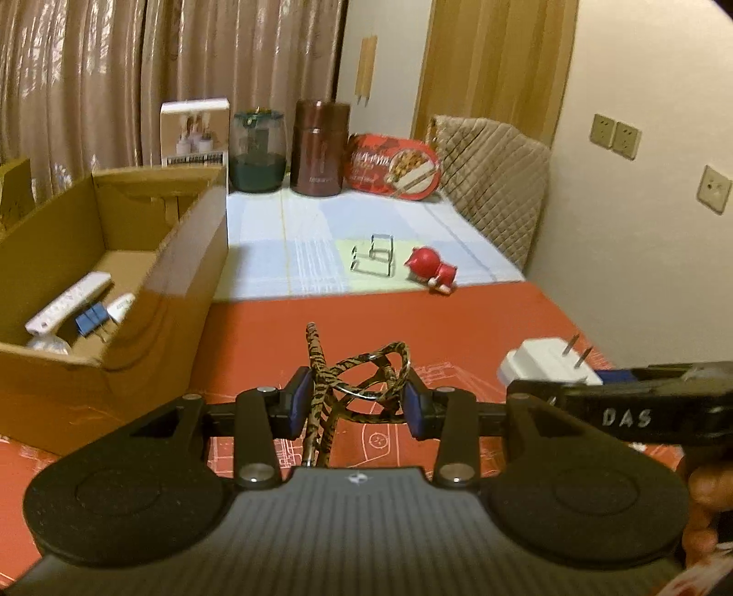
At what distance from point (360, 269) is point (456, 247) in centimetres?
19.7

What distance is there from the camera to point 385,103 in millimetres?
902

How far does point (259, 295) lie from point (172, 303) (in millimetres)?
163

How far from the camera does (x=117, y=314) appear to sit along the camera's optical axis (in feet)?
1.007

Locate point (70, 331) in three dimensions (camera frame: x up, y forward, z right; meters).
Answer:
(-0.044, 0.276, -0.317)

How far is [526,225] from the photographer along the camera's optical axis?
937 mm

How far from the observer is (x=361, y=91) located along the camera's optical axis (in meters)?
1.027

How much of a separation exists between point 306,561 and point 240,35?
1617 mm

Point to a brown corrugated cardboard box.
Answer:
[151,294]

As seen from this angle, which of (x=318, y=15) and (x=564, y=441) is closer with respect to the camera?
(x=564, y=441)

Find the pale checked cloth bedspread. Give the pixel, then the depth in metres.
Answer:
[312, 229], 0.548 metres

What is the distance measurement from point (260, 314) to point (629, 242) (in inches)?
35.65

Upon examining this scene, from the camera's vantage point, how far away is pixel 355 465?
0.780 ft

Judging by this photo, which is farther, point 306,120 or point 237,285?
point 306,120

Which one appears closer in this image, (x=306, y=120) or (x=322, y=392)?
(x=322, y=392)

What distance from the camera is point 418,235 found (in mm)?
584

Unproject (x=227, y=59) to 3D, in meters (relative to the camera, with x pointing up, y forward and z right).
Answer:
(0.996, 1.146, -0.562)

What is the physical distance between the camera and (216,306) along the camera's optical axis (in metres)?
0.368

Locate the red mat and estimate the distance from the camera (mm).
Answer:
[458,321], 402 mm

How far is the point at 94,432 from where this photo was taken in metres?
0.153

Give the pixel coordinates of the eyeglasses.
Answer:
(362, 385)
